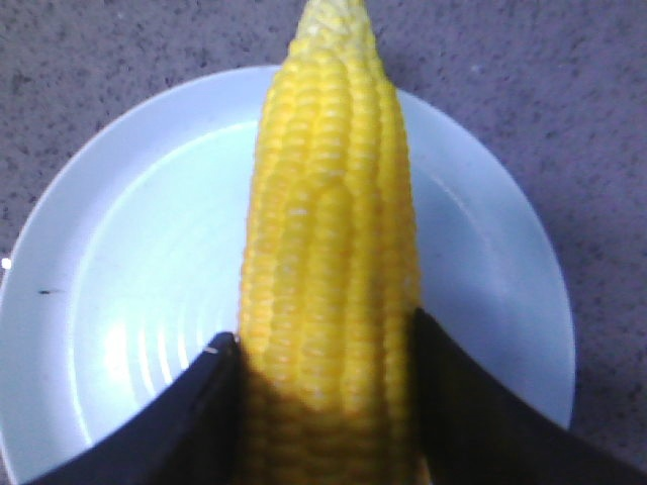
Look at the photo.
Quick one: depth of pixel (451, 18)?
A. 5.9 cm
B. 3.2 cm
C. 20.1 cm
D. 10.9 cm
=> C. 20.1 cm
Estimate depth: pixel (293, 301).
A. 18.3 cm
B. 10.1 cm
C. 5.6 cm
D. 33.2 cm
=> B. 10.1 cm
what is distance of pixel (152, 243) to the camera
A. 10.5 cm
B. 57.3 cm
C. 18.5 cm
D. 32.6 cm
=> C. 18.5 cm
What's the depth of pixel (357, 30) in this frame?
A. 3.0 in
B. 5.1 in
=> B. 5.1 in
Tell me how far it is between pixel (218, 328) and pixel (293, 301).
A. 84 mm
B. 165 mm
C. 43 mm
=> A. 84 mm
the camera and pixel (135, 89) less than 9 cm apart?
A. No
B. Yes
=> A. No
